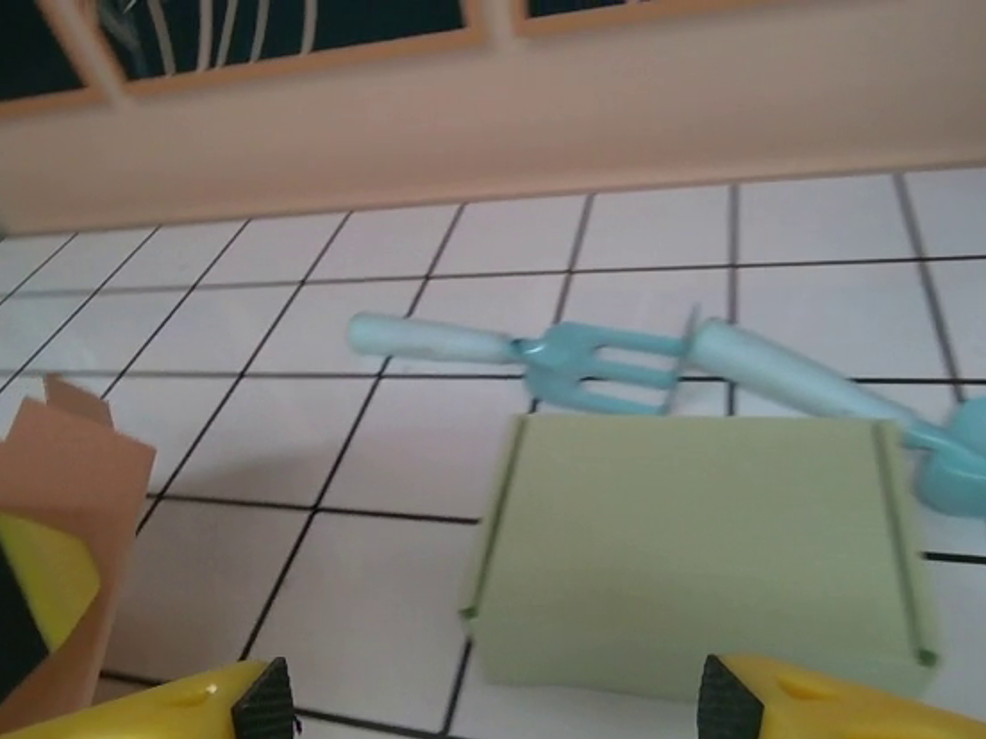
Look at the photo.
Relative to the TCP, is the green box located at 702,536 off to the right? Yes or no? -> yes
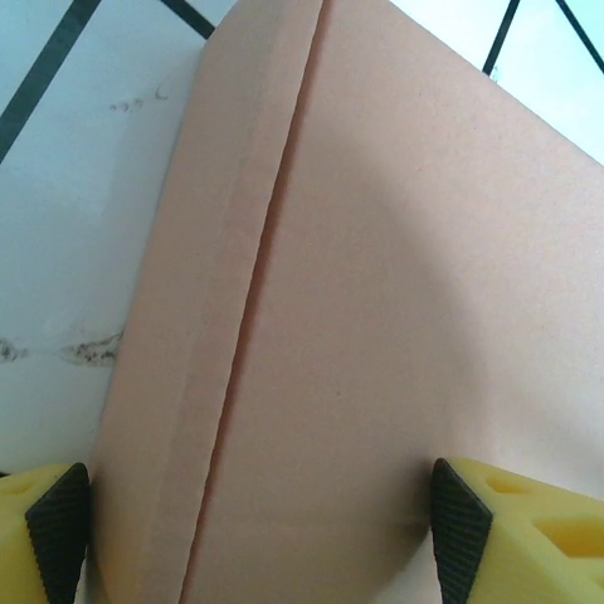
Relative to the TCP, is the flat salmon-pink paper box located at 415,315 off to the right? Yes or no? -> yes
